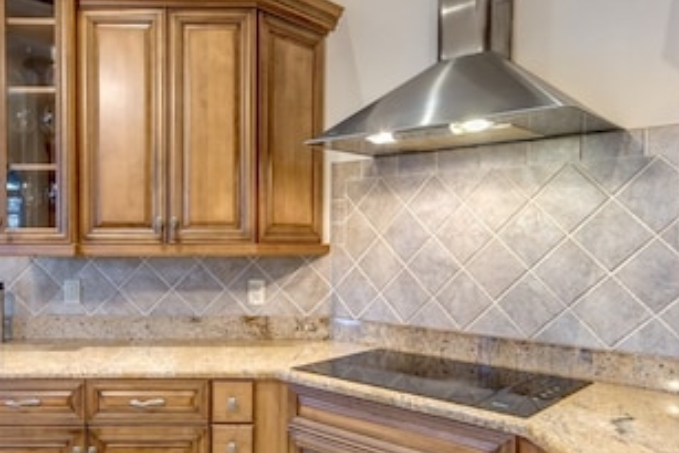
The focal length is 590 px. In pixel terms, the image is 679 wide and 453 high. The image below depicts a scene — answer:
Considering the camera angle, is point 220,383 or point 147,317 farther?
point 147,317

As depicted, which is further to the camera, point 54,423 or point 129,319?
point 129,319

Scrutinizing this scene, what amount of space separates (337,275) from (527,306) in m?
0.82

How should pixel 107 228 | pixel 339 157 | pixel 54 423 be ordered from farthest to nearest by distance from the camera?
pixel 339 157
pixel 107 228
pixel 54 423

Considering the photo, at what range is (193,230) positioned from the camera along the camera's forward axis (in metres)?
2.28

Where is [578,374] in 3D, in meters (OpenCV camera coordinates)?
(0.77, 0.50, 2.08)

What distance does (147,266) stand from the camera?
2.54 metres

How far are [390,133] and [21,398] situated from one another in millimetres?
1533

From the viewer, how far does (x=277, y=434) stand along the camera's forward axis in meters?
2.03

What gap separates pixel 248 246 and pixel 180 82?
2.29 feet

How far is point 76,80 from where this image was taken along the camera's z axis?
86.0 inches

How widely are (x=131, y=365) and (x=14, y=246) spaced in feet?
2.27

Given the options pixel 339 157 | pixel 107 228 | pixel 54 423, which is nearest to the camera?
pixel 54 423

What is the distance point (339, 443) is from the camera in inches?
74.1

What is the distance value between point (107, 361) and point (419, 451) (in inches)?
44.5

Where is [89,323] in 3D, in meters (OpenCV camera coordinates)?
(-1.13, 0.44, 2.47)

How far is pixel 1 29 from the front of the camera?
6.95 feet

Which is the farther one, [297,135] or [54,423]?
[297,135]

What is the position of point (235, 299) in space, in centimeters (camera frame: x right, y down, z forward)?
(-49, 33, 260)

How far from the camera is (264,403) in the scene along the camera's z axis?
203 cm

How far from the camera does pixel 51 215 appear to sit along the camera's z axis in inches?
85.3

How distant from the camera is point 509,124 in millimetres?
1939

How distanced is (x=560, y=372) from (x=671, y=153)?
0.76 m
